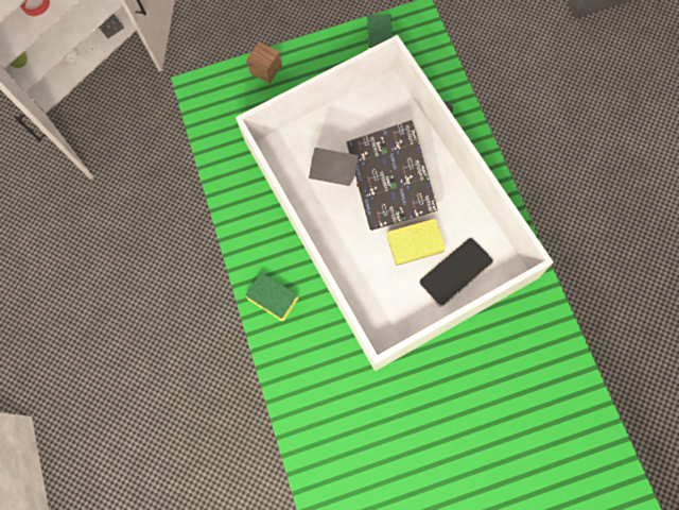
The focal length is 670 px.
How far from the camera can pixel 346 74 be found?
4.884 ft

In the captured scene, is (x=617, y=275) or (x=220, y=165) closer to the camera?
(x=220, y=165)

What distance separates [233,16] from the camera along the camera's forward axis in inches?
105.54

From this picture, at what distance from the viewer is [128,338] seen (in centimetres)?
231.3

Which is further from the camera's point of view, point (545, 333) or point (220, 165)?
point (220, 165)

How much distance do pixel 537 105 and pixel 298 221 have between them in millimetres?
1497

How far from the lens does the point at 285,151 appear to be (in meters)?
1.53

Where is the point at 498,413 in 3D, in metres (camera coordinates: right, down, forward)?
(0.319, 0.319, 1.341)

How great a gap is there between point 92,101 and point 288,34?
2.641ft

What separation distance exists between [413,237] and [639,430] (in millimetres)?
1237

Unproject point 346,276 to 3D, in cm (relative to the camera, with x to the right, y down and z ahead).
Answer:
(1.5, 4.7, 143.6)

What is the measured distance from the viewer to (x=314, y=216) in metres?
1.48

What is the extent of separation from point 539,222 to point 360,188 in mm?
1132

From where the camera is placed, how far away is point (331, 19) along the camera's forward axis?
2.65 m

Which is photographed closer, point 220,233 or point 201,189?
point 220,233

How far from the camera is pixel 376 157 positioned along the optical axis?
1.45 m

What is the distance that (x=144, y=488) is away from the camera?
2.16 m
